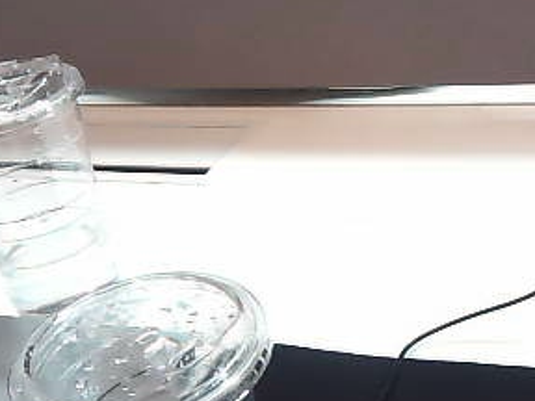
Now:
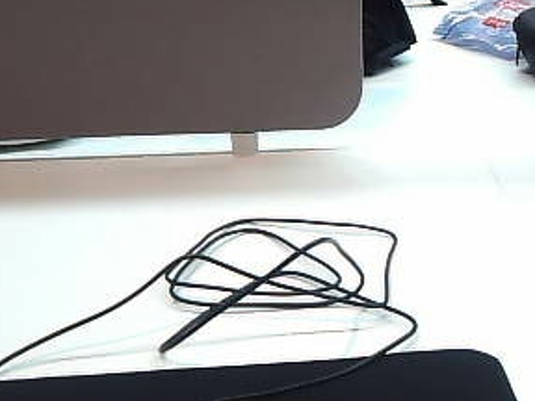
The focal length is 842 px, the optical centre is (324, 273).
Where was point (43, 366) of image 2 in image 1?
[453, 348]
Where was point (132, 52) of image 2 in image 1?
[524, 0]
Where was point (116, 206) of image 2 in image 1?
[499, 166]
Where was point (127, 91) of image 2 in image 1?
[513, 40]
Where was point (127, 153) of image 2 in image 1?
[501, 100]
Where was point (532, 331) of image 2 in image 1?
out of view
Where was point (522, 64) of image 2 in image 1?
out of view
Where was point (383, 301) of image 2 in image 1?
out of view
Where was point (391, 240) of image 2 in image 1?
out of view
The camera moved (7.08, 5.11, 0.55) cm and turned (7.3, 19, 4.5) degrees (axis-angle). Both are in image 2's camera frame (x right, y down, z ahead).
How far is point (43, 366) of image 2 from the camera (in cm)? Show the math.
Match in image 1: (453, 348)
Lens distortion: small
With the camera's turn undone = (453, 348) rotated by (-7.3, -19, -4.5) degrees = (181, 460)
Shift in x = 181 - 43 = 138 px
Pixels from centre = 181 - 324 = -143 px
Depth = (focal length * move right - pixels from centre * move ahead) / shift = (842 * 7.08 - (-143) * 0.55) / 138 = (5961.36 - (-78.65)) / 138 = 6040.01 / 138 = 43.8 cm
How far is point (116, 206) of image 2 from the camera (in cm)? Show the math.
Match in image 1: (499, 166)
Lens distortion: small
With the camera's turn undone = (499, 166) rotated by (-7.3, -19, -4.5) degrees = (212, 273)
Shift in x = 212 - 116 = 96 px
Pixels from centre = 212 - 324 = -112 px
Depth = (focal length * move right - pixels from centre * move ahead) / shift = (842 * 7.08 - (-112) * 0.55) / 96 = (5961.36 - (-61.6)) / 96 = 6022.96 / 96 = 62.7 cm
